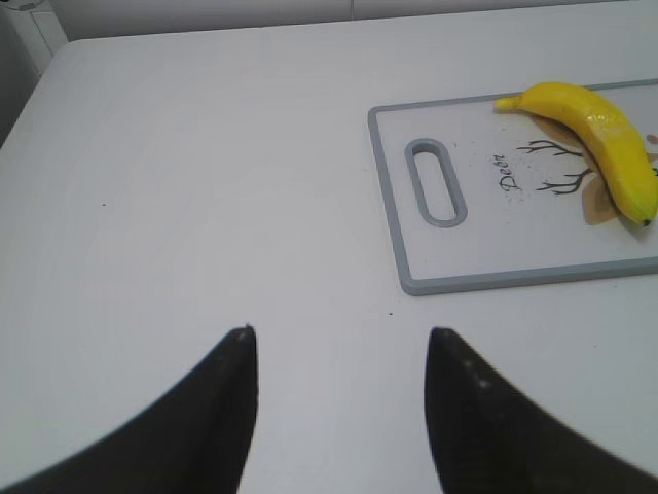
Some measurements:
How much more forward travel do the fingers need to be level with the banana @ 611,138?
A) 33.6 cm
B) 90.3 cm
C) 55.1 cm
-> A)
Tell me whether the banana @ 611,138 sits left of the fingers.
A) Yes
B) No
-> B)
